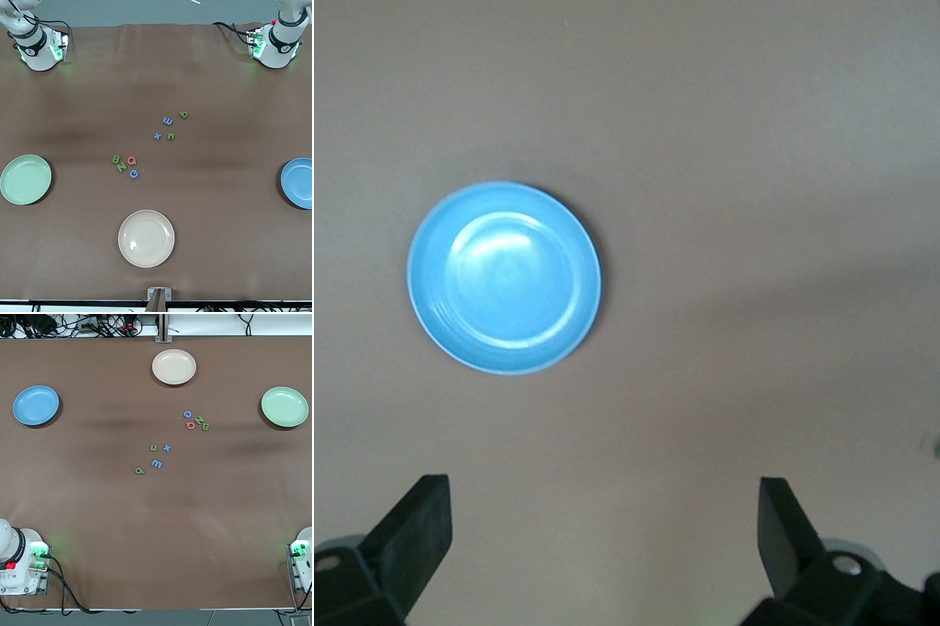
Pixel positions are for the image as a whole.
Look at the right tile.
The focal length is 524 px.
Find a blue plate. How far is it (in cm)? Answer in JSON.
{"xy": [503, 276], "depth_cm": 55.7}
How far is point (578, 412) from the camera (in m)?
0.593
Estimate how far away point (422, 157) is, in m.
0.537
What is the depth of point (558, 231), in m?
0.544
